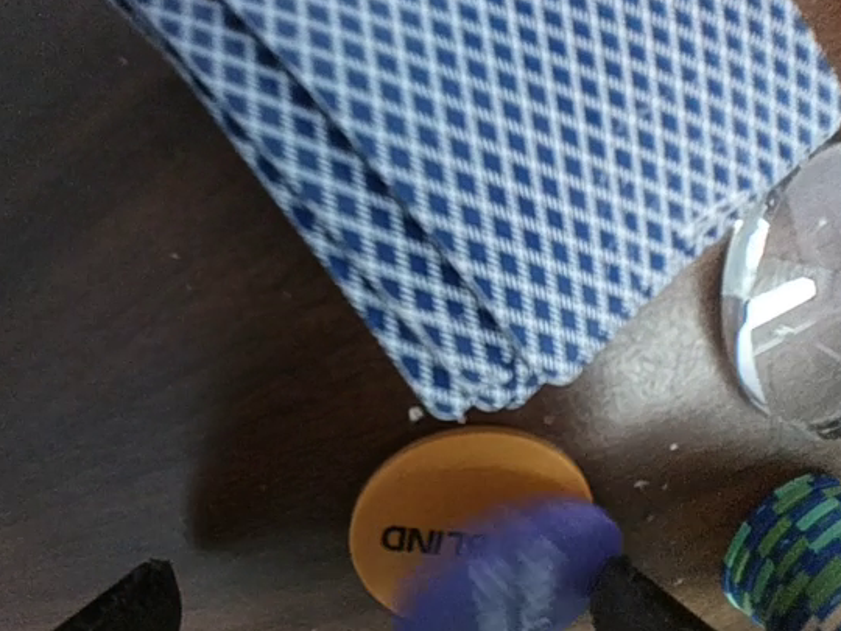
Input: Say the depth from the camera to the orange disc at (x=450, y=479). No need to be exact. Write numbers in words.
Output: Nine centimetres
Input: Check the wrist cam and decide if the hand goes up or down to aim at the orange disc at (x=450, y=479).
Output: Up
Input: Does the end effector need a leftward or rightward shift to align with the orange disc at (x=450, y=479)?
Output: Right
